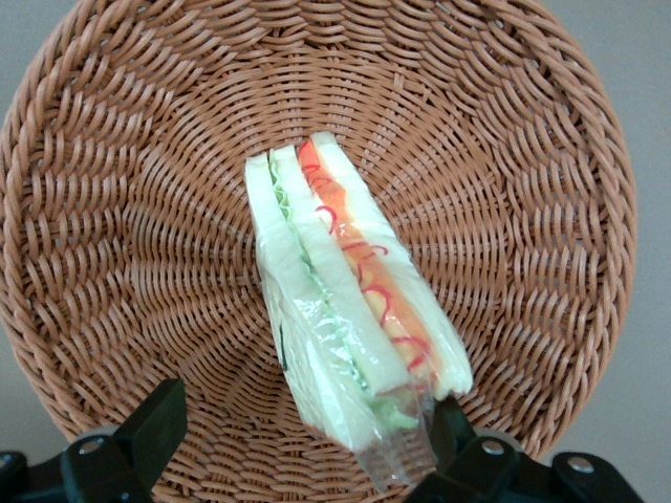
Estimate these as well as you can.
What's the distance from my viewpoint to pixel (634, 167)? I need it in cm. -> approximately 22.7 cm
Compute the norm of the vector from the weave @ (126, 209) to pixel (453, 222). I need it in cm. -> approximately 18.3 cm
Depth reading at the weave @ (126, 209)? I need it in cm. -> approximately 22.9 cm
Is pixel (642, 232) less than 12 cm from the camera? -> nope
